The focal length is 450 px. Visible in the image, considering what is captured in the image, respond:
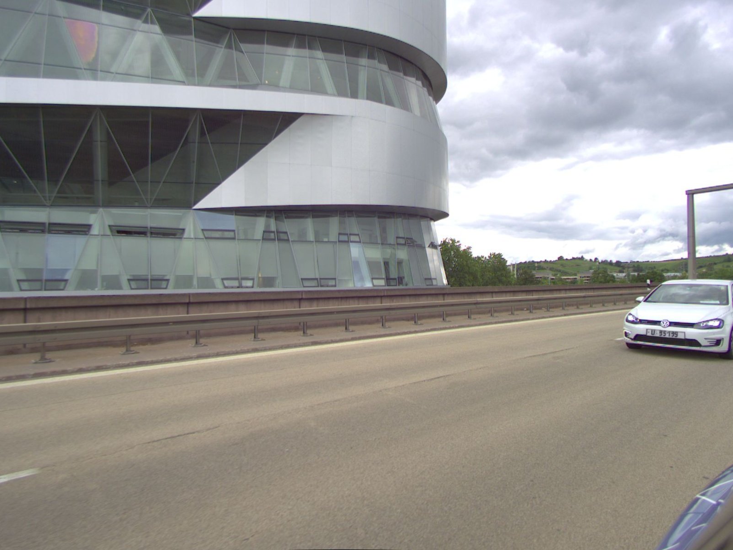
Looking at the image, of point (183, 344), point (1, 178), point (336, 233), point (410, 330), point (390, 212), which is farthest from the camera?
point (390, 212)

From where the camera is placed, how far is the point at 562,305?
67.2 ft

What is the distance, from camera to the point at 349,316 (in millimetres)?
11383

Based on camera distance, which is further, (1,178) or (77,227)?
(77,227)

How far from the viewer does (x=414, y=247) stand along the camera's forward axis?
4191 cm

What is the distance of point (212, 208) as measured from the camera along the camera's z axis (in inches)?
1332

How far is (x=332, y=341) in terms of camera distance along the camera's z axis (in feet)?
33.5

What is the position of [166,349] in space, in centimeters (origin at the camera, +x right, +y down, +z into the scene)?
(-379, 136, 845)

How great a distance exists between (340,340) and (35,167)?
2770 cm

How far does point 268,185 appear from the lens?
34.3 meters

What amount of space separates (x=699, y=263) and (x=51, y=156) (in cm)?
4470

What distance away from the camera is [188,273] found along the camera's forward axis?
3141 centimetres

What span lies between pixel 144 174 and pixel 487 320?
1041 inches

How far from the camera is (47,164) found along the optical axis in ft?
91.3

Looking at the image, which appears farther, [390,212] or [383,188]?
[390,212]

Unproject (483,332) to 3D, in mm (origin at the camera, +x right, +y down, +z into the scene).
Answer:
(3000, 1422, 11841)

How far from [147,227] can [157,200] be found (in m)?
2.07

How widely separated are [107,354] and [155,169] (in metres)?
26.6

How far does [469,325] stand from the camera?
13441 mm

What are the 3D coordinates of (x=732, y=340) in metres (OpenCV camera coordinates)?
(6.51, 1.12, 8.43)

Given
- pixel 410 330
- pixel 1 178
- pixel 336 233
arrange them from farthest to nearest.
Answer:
pixel 336 233 > pixel 1 178 > pixel 410 330

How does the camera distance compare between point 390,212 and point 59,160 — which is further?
point 390,212

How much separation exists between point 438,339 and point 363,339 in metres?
1.73
